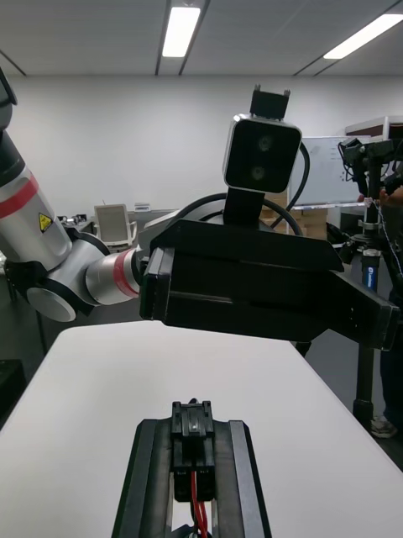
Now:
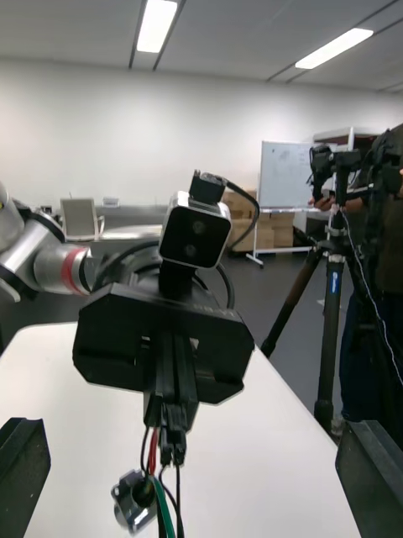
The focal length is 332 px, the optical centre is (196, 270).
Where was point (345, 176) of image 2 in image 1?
[378, 167]
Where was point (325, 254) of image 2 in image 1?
[359, 249]
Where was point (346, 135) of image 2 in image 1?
[380, 125]
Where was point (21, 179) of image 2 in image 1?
[57, 189]
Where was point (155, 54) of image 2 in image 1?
[180, 59]
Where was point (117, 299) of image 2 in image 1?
moved
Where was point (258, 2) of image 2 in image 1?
out of view
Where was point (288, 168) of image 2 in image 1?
[319, 163]
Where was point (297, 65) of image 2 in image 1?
[325, 57]
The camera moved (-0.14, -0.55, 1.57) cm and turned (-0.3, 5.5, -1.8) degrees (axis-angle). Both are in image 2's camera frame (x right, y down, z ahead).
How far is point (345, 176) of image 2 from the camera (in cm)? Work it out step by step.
In image 1: (378, 167)
Lens distortion: small
Corrected for the turn = (378, 167) rotated by (0.3, -5.5, 1.8) degrees = (342, 175)
Shift in x = 342 - 345 = -3 px, too small to triangulate
Depth by eye ~ 93.0 cm
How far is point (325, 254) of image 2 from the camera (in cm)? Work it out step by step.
In image 1: (359, 249)
Lens distortion: small
Corrected for the turn = (359, 249) rotated by (0.3, -5.5, 1.8) degrees = (322, 253)
Shift in x = 322 - 325 = -3 px, too small to triangulate
Depth by eye ~ 102.1 cm
